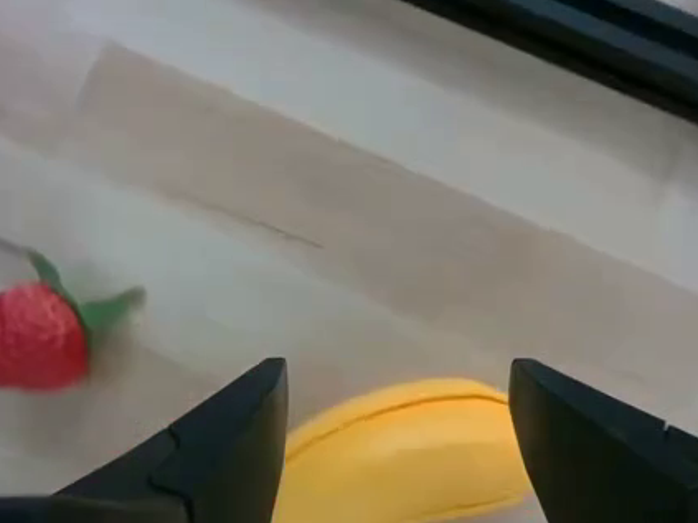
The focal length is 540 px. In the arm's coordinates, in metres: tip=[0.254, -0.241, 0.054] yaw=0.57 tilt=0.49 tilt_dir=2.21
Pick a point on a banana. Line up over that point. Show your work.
Banana: pixel (403, 462)
Going straight down, the gripper lands at: (402, 372)
Offset right in the image ≈ -0.001 m
Offset up in the image ≈ -0.023 m
Image right, in the arm's axes = (cos(yaw), sin(yaw)) = (cos(0.57), sin(0.57)) = (0.842, 0.540)
Image up, in the arm's axes = (-sin(yaw), cos(yaw)) = (-0.540, 0.842)
Move = offset right × image right + offset up × image up = -0.001 × (0.842, 0.540) + (-0.023) × (-0.540, 0.842) = (0.012, -0.020) m
New position = tip + move = (0.254, -0.241) + (0.012, -0.020) = (0.266, -0.261) m
Length of the move = √(0.012² + (-0.020)²) = 0.023 m
Lined up before moving (within 0.02 m)? 0.023 ≥ 0.02, so no
